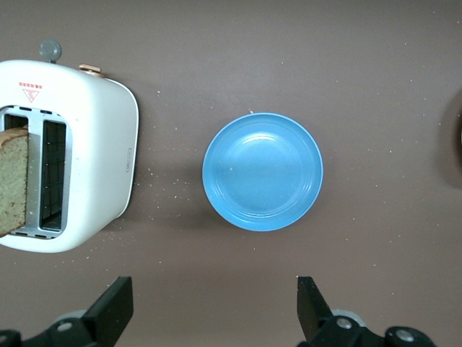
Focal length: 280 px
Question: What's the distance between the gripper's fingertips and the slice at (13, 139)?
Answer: around 27.1 cm

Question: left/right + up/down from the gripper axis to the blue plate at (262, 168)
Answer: right 5.9 cm, then up 4.9 cm

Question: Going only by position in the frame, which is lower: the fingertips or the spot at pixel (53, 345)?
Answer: the spot at pixel (53, 345)

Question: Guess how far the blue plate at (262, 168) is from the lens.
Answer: around 47.9 cm

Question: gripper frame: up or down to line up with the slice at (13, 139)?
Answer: up

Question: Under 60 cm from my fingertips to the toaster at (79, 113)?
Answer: yes

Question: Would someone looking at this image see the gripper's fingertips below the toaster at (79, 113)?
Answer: yes

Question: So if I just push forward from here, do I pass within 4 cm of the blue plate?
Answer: no

